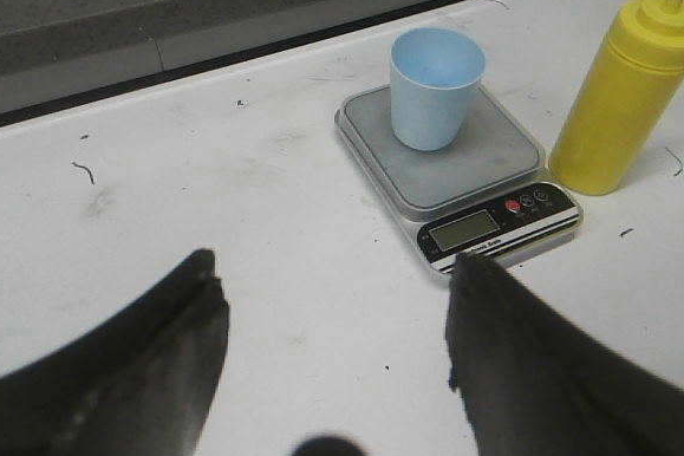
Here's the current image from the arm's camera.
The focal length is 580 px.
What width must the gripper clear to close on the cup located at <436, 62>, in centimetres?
Looks like 6.5 cm.
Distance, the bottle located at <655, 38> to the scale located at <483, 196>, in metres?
Around 0.168 m, point to point.
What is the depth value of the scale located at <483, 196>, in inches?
Somewhere near 18.8 in.
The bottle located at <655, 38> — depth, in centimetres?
I'd say 40.1 cm.
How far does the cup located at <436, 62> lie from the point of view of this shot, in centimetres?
Depth: 47.9 cm.
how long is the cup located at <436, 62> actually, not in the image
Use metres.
Approximately 0.099 m.
